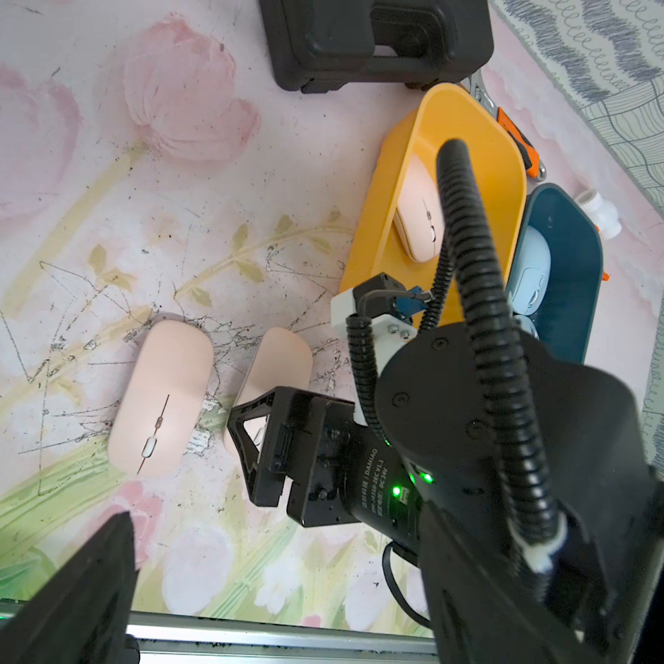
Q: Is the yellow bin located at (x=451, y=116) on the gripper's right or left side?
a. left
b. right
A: b.
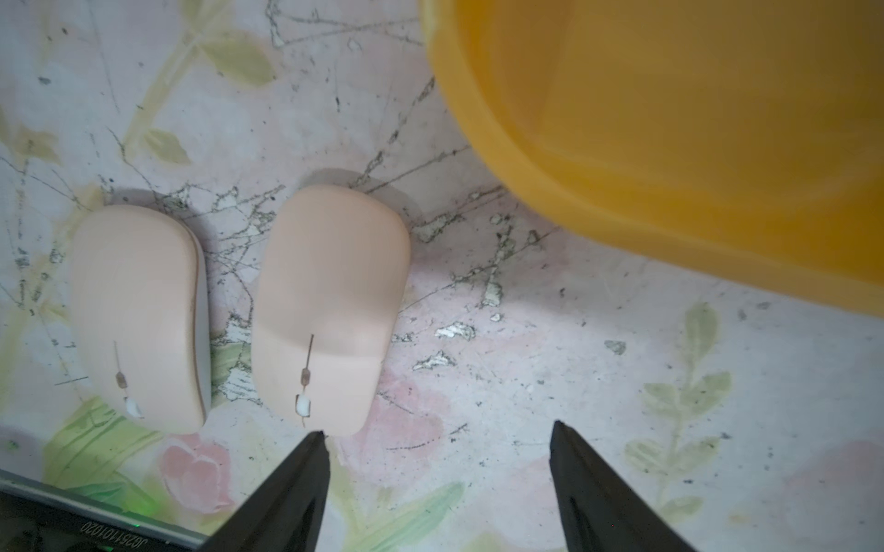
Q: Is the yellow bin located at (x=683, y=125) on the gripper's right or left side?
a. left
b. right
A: b.
